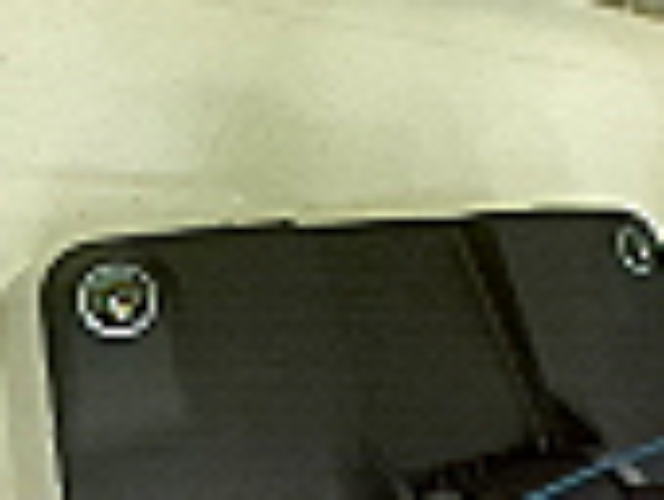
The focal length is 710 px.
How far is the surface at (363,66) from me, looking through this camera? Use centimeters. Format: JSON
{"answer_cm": 104.5}
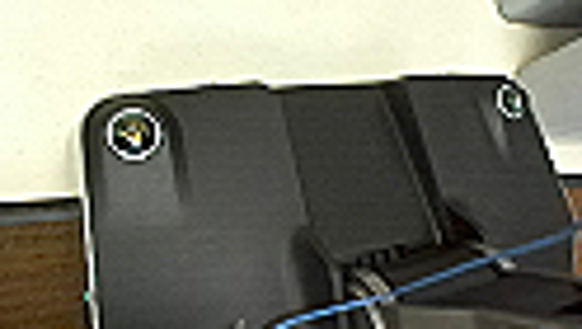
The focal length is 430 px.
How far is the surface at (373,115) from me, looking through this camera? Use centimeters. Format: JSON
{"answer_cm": 60.4}
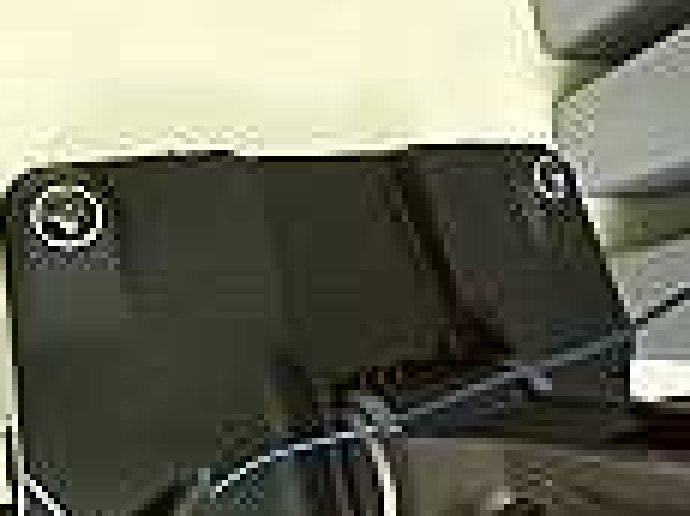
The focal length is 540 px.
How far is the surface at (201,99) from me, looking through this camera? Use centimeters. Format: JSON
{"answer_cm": 80.7}
